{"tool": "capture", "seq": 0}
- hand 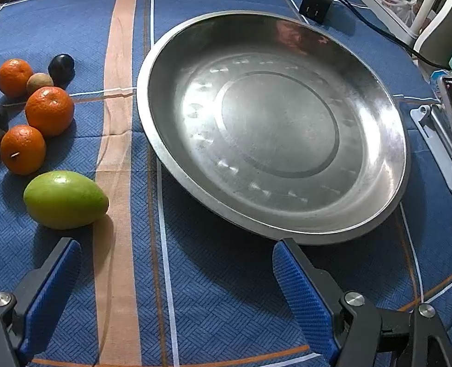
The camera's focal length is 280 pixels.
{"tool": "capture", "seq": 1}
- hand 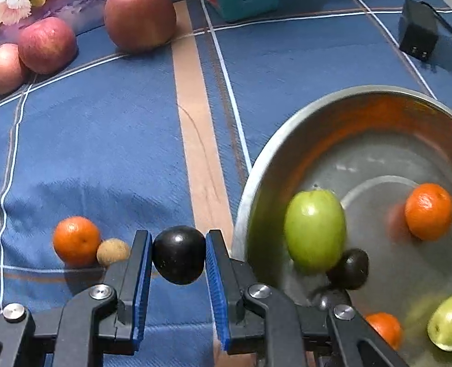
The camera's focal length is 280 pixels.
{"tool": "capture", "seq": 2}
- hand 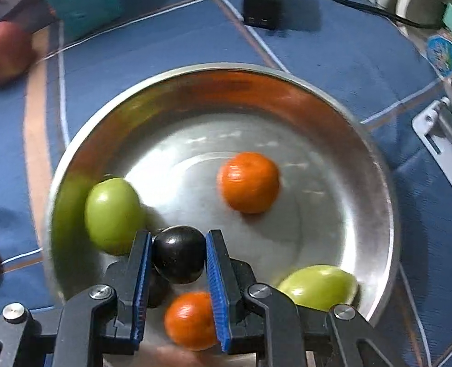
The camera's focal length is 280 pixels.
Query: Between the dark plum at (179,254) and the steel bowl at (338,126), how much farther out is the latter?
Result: 8 cm.
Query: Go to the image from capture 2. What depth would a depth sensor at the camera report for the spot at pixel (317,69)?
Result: 24 cm.
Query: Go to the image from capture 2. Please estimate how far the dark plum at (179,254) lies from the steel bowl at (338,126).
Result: 14 cm.
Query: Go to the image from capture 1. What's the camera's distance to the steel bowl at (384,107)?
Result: 19 cm.
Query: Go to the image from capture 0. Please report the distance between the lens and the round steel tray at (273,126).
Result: 23 cm.
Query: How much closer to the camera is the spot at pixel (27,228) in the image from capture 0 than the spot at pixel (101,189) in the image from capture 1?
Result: 6 cm.
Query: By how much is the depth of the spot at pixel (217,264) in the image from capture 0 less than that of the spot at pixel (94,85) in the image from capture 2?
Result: 6 cm.
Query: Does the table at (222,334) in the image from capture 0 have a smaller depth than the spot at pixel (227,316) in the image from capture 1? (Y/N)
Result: N.
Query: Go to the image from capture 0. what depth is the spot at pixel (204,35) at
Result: 25 cm.
